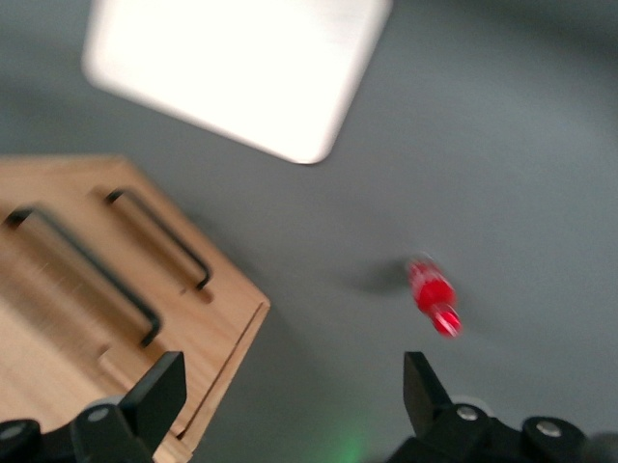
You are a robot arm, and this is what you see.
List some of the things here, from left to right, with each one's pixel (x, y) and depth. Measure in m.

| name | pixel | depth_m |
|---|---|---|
| wooden drawer cabinet | [101, 275] | 0.357 |
| white rectangular tray | [280, 78] | 0.542 |
| red bottle | [433, 294] | 0.487 |

